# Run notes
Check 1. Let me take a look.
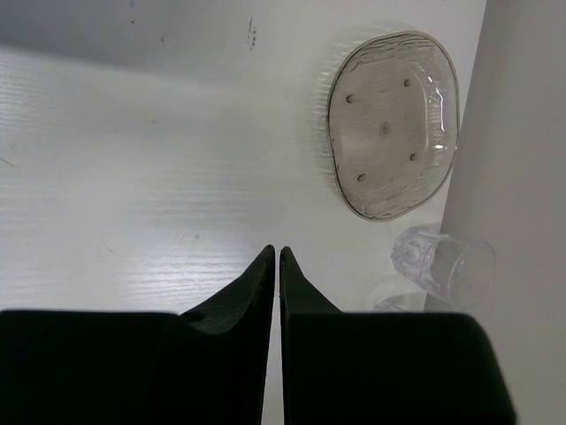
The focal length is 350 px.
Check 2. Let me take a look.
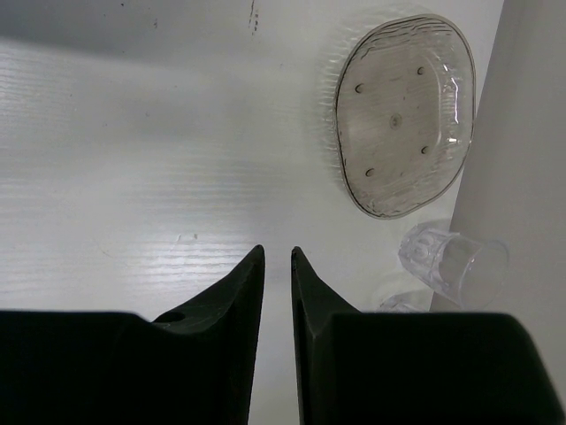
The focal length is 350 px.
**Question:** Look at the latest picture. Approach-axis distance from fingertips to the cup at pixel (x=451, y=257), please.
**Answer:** ~73 millimetres

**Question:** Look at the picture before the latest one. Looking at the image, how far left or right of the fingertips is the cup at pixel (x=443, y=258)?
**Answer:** right: 136 millimetres

